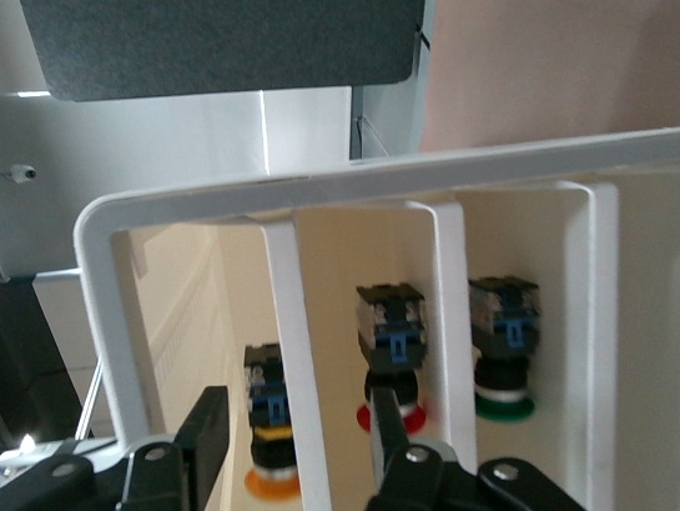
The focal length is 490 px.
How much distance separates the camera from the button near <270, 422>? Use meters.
It's about 0.250m away.
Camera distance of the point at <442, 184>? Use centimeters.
The depth is 18.0cm.
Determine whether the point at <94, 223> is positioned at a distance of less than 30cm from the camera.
Yes
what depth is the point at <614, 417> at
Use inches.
Around 8.7in.
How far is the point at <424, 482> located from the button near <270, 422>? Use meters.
About 0.159m, straight-line.
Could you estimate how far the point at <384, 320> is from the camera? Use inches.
Estimated at 9.8in.
